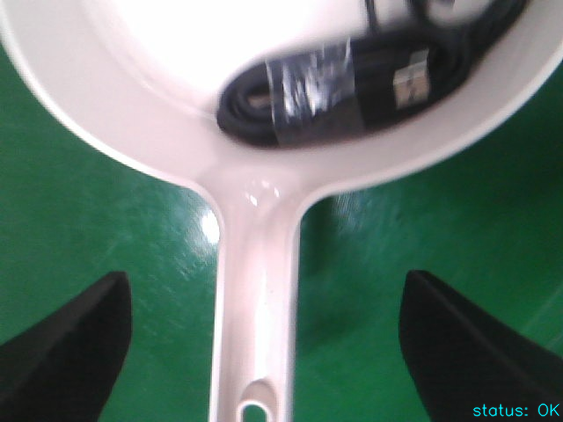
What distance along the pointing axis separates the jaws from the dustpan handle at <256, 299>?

3.2 centimeters

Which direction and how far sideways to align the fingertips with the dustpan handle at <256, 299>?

Left: 0.5 centimeters

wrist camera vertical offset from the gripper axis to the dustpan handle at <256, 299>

Down: 2.3 centimeters

